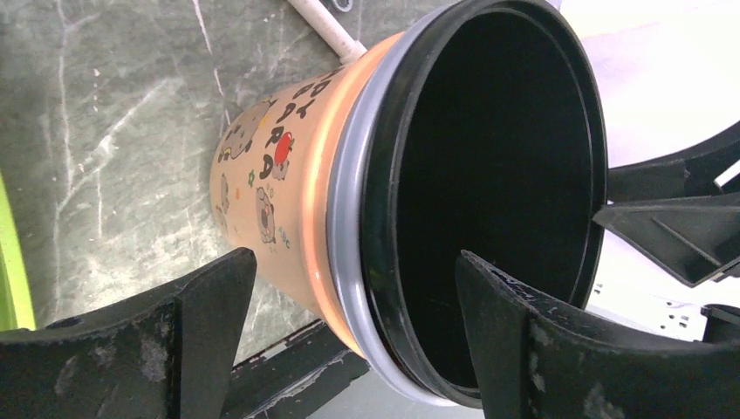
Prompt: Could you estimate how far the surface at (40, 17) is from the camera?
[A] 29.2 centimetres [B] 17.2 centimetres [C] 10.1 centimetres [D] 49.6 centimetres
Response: A

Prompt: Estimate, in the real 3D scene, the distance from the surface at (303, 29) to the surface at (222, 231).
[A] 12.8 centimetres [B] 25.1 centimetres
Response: B

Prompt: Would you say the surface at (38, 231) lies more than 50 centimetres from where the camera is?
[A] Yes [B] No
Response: B

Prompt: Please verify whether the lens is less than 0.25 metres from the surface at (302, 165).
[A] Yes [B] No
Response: A

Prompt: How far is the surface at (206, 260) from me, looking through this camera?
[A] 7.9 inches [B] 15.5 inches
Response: B

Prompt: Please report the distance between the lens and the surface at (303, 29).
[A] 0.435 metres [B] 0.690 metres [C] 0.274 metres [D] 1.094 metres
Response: A

